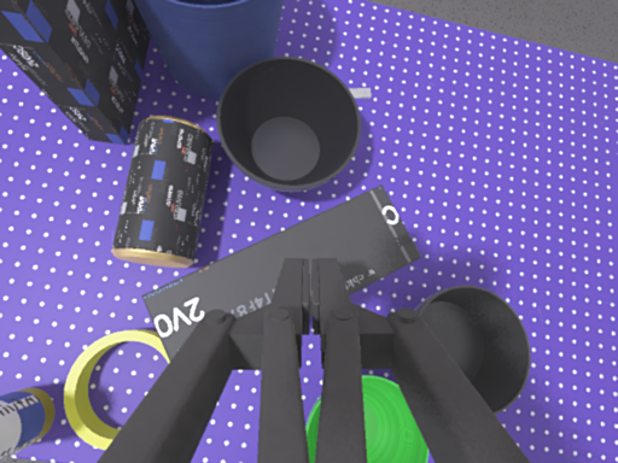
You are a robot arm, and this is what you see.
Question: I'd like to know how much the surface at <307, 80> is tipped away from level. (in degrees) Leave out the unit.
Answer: 72

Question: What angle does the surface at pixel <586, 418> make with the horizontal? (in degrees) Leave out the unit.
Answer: 0

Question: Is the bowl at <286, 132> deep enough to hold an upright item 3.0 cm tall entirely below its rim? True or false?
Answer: true

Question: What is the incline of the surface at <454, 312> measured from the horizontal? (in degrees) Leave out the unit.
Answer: 1

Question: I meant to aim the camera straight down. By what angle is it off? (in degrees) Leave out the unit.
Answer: 14

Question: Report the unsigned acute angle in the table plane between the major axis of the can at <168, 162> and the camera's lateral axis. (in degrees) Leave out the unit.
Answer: 84

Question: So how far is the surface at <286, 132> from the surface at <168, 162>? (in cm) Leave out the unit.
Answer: 13.3

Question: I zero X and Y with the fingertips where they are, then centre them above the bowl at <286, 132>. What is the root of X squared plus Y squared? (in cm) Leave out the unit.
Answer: 15.3

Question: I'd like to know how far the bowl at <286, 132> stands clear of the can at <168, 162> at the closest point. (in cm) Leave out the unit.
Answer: 1.1

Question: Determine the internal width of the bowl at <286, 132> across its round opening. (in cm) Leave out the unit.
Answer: 12.2

